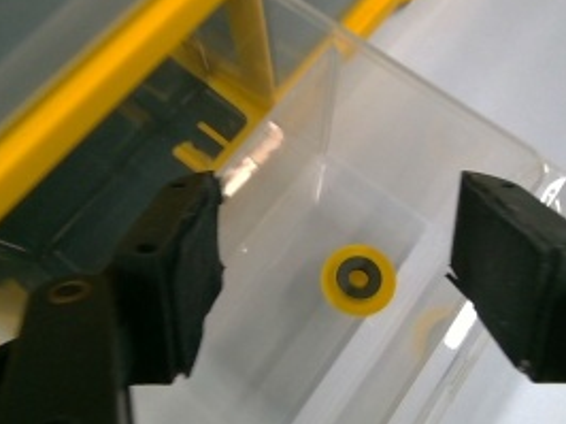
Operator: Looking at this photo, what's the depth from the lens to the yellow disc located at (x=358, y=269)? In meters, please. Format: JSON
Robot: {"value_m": 0.201}
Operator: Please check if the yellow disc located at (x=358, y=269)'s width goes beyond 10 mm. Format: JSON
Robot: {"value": true}
